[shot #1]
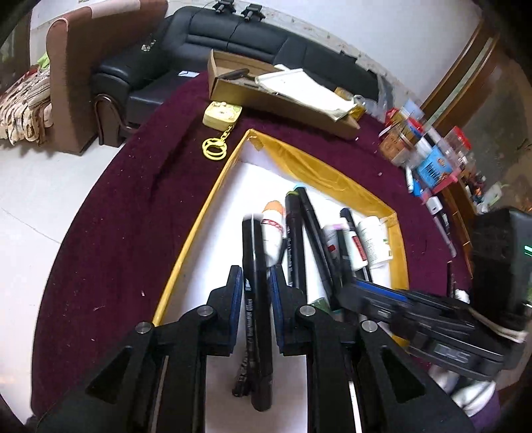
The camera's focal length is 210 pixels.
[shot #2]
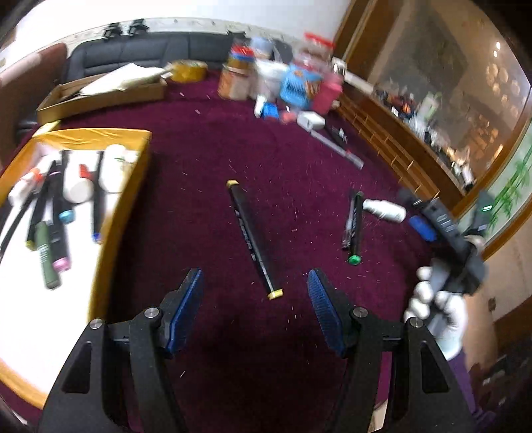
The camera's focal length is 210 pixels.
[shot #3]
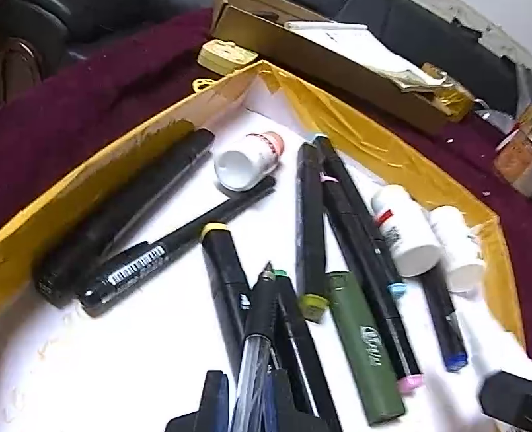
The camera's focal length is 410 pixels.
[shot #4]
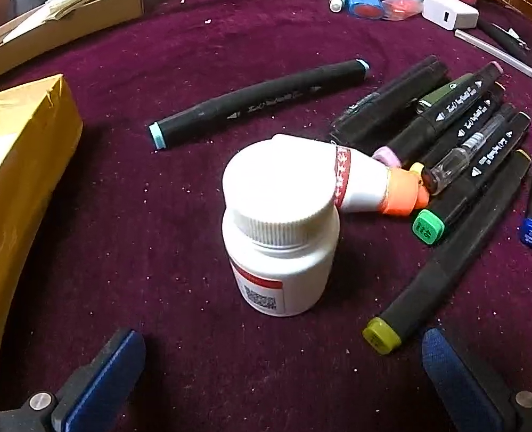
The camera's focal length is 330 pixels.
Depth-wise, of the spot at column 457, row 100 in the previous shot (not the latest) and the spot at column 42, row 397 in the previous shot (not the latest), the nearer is the spot at column 42, row 397 in the previous shot (not the latest).
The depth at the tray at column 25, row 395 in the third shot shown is 10.9 centimetres.
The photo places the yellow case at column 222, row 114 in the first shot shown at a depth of 24.6 centimetres.
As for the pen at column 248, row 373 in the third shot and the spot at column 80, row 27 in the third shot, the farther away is the spot at column 80, row 27 in the third shot.
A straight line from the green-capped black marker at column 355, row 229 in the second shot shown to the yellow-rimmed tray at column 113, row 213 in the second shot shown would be 28.2 centimetres long.
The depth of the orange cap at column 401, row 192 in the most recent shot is 12.3 centimetres.
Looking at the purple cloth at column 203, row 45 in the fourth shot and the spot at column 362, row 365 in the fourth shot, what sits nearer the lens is the spot at column 362, row 365 in the fourth shot.
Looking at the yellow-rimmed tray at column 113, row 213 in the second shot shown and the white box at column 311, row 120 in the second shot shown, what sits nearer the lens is the yellow-rimmed tray.
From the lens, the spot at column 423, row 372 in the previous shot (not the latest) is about 19.3 centimetres away.
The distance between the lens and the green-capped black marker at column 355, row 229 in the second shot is 26.0 centimetres.
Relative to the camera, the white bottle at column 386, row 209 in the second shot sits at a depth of 30.5 centimetres.
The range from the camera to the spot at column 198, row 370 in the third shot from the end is 12.6 centimetres.
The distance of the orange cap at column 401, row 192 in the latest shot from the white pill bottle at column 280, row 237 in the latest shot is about 7.1 centimetres.
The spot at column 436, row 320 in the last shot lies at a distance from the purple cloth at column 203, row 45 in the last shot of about 25.5 centimetres.
